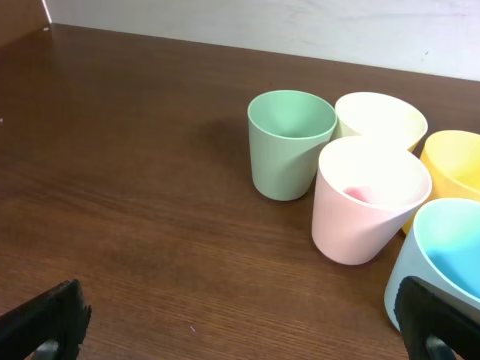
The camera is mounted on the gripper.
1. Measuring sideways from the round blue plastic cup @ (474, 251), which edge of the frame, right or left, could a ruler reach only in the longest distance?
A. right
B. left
B
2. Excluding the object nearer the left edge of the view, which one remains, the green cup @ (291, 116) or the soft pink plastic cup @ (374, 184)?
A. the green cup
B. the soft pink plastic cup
B
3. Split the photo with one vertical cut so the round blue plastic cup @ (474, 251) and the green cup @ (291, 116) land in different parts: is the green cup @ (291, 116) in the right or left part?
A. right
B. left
B
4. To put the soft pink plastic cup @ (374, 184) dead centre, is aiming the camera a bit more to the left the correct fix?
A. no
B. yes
A
